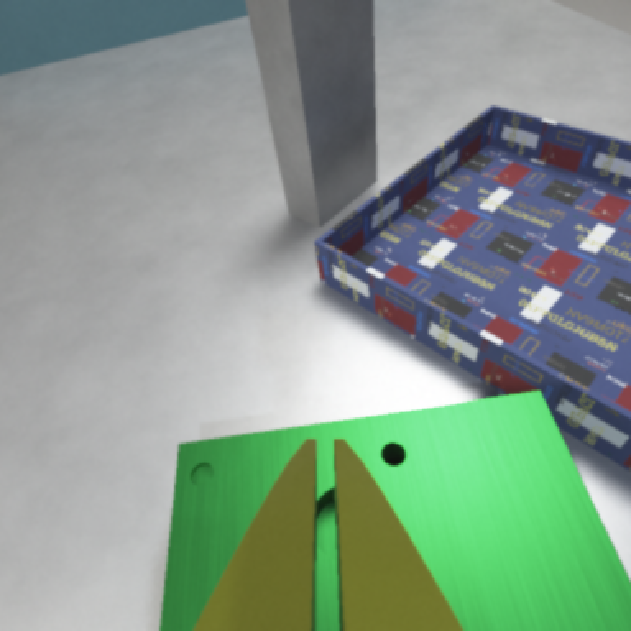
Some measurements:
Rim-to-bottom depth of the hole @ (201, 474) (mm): 3
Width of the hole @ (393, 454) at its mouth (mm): 13
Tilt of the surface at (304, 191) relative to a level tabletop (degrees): 90
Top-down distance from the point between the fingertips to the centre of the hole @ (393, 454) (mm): 44
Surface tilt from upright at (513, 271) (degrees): 90
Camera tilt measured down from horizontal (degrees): 49
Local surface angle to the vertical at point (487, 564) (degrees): 90
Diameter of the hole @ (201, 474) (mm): 12
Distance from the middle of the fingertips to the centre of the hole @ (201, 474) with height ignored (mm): 77
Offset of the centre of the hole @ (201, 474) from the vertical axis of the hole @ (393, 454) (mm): 96
